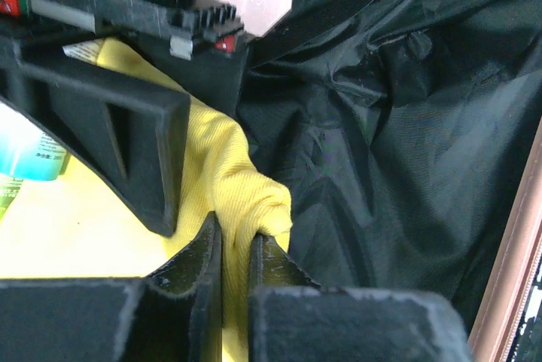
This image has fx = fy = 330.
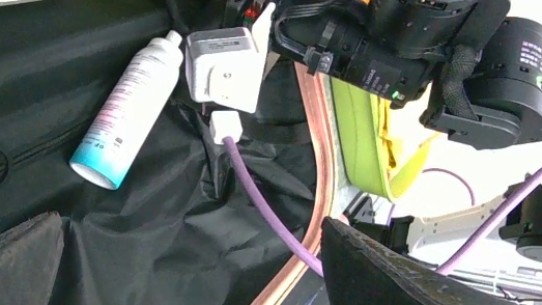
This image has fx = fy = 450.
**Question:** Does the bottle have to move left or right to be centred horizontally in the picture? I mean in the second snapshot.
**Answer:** right

